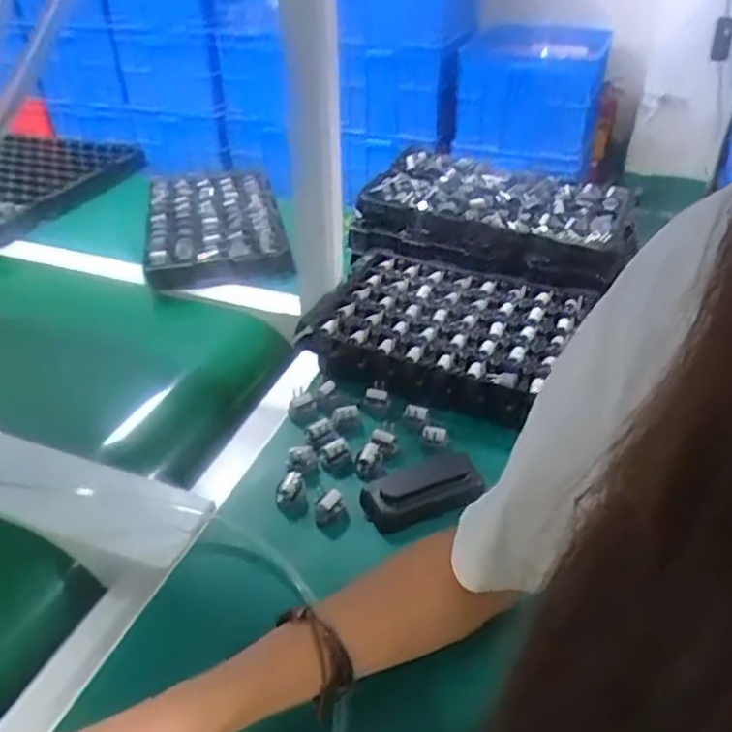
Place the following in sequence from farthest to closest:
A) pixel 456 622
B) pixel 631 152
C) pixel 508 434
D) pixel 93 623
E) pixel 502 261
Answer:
pixel 631 152 > pixel 502 261 > pixel 508 434 > pixel 93 623 > pixel 456 622

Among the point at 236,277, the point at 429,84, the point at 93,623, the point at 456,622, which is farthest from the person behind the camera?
the point at 429,84

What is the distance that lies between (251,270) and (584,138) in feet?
5.14

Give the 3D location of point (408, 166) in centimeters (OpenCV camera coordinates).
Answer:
(5.8, -27.6, 92.8)

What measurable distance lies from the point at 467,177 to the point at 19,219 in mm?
711

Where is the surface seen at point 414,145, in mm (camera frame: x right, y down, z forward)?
(159, -715, 2178)

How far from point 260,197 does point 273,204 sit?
0.02m

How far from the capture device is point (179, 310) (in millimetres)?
916

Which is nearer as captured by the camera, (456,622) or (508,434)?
(456,622)

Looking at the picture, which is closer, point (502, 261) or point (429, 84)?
point (502, 261)

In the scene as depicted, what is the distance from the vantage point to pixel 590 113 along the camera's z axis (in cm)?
210.6

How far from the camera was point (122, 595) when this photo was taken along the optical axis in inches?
21.75

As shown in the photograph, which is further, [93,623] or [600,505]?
[93,623]

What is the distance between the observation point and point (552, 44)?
2.03 meters

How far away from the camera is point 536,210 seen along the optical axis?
0.85 m

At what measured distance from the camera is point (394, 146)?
2.20 metres

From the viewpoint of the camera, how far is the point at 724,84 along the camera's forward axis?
2.10 m

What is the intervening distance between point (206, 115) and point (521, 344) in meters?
1.84

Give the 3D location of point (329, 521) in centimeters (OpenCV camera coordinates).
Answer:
(-3.1, 13.2, 57.1)

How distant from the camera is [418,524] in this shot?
0.58 metres

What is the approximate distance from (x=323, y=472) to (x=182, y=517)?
0.13 meters

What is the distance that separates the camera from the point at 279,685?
1.265 ft

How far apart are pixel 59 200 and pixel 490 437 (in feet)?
2.82
